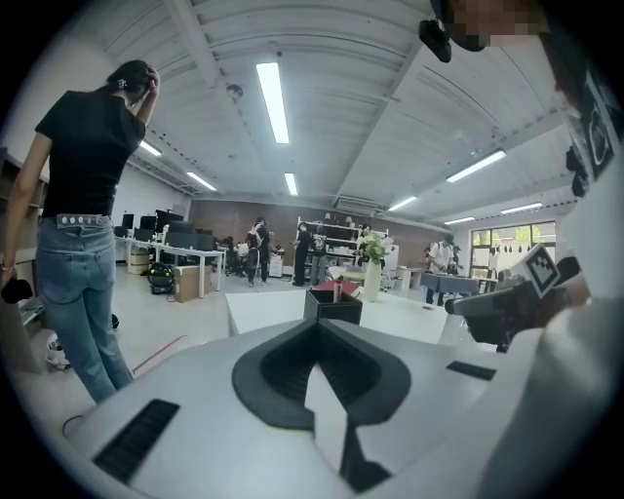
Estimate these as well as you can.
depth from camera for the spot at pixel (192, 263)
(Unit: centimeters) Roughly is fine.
248 centimeters
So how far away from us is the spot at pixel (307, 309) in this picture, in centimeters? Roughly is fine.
29 centimeters
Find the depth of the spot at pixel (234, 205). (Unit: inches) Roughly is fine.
178 inches
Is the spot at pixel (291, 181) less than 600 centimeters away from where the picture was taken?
Yes
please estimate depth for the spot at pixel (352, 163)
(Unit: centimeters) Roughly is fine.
267 centimeters
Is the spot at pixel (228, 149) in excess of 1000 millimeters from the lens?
Yes
